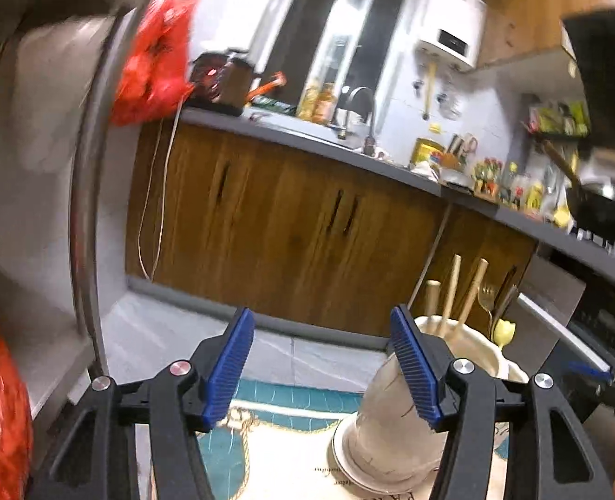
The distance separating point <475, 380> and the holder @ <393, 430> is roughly 13.2 centimeters.
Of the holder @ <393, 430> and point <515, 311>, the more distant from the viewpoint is point <515, 311>.
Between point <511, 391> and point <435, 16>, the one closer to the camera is point <511, 391>.
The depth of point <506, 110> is 115.3 centimeters.
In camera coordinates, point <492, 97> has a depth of 113.5 centimeters.
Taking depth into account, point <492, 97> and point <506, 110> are 11.7 centimeters apart.
